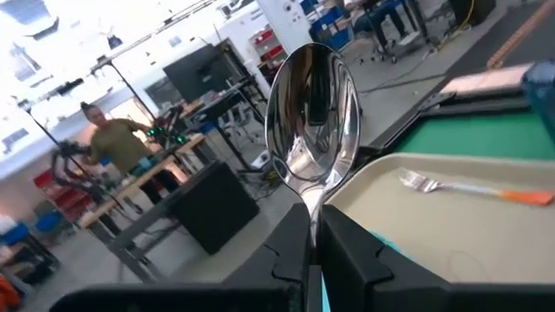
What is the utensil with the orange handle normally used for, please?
Picking up food to eat
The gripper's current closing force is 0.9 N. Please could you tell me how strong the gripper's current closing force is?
0.9 N
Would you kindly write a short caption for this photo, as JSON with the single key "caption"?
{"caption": "A gripper holds up a metal spoon beside a beige tray with a fork, in a busy workshop"}
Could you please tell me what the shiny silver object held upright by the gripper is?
A spoon
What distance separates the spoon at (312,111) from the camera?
about 0.11 m
